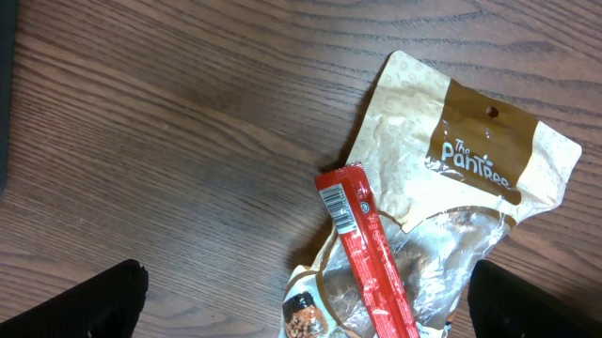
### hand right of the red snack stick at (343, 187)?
No

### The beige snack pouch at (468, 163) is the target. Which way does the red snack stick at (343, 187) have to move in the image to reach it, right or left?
right

